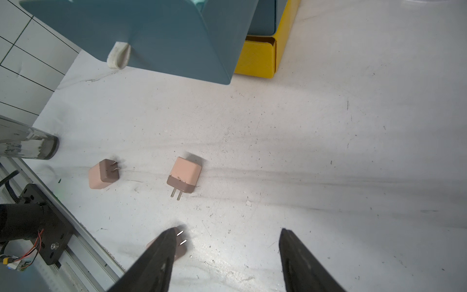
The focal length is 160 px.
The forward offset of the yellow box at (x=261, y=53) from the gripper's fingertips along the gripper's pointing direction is 21 centimeters.
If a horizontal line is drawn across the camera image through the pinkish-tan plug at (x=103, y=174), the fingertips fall below it.
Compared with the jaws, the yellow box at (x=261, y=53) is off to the right.
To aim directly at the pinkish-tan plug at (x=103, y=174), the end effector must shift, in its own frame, down.
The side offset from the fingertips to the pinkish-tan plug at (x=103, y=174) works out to 24 centimeters to the left.
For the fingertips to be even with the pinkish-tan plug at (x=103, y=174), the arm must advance 19 centimeters.
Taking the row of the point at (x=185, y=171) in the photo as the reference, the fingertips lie below it.
